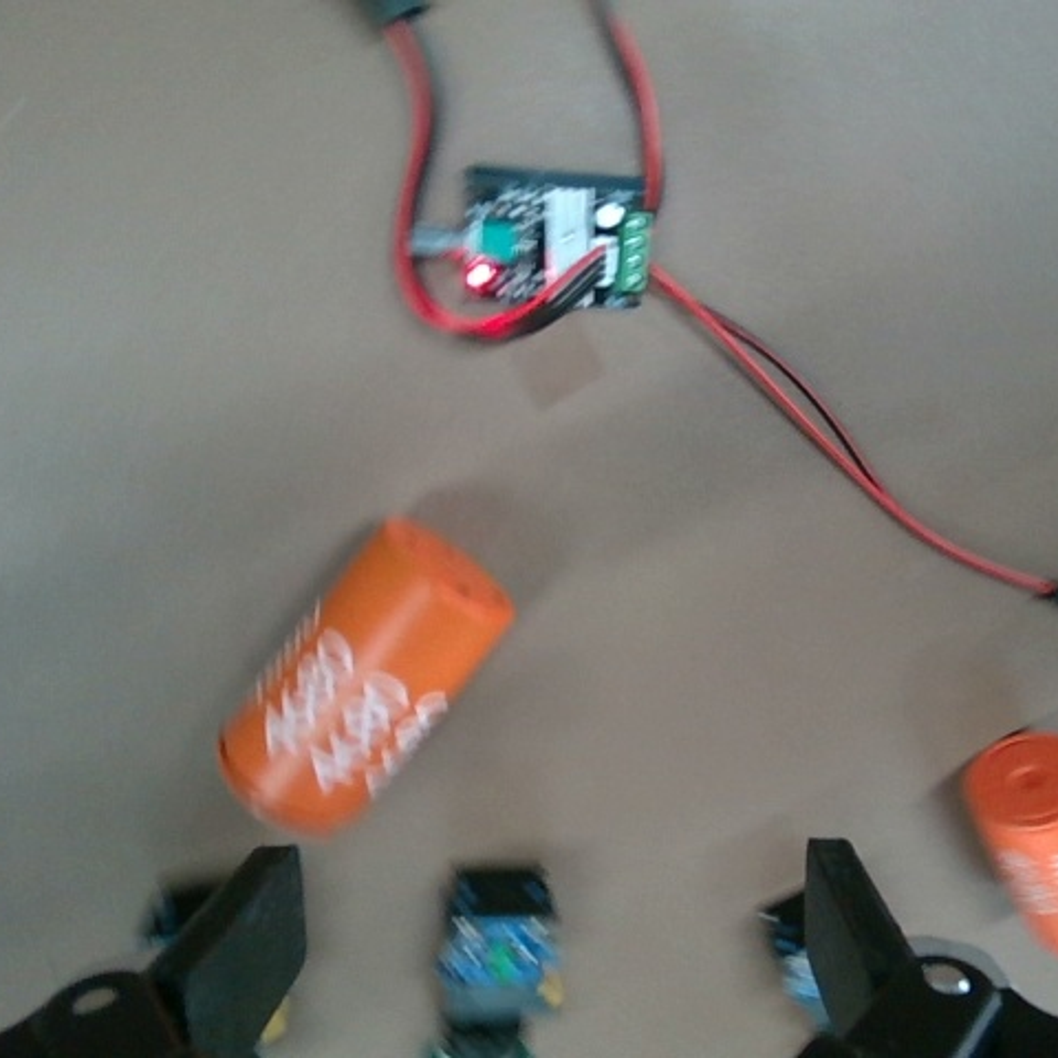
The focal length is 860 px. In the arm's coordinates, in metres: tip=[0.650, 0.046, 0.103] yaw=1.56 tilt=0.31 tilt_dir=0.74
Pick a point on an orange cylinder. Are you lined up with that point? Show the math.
Orange cylinder: pixel (364, 677)
Spot straight below the gripper: (501, 626)
Offset right in the picture ≈ -0.040 m
Offset up in the picture ≈ 0.008 m, ignoring height (the point only appears below the landing spot because of the viewpoint)
Picture right, in the arm's axes = (cos(yaw), sin(yaw)) = (cos(1.56), sin(1.56)) = (0.011, 1.000)
Picture up, in the arm's axes = (-sin(yaw), cos(yaw)) = (-1.000, 0.011)
Move = offset right × picture right + offset up × picture up = -0.040 × (0.011, 1.000) + 0.008 × (-1.000, 0.011) = (-0.008, -0.040) m
New position = tip + move = (0.650, 0.046) + (-0.008, -0.040) = (0.642, 0.006) m
Distance to move = √((-0.008)² + (-0.040)²) = 0.041 m
Lined up (within 0.02 m)? 0.041 ≥ 0.02, so no
